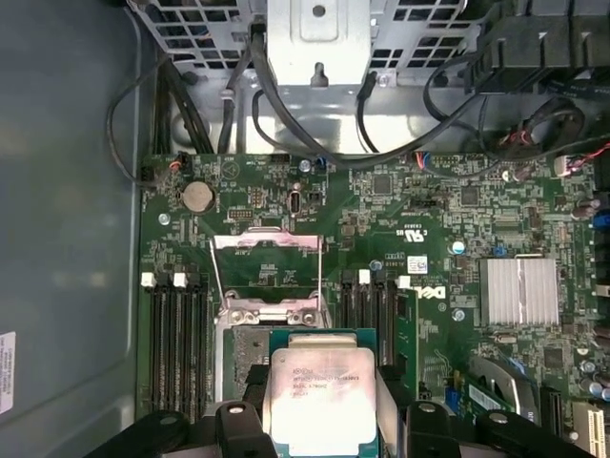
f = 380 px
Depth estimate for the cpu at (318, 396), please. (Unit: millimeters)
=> 154 millimeters
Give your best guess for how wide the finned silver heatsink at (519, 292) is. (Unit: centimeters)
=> 4.8 centimeters
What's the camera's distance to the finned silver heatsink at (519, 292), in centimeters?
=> 23.6 centimeters
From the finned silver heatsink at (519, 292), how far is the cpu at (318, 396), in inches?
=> 6.1 inches
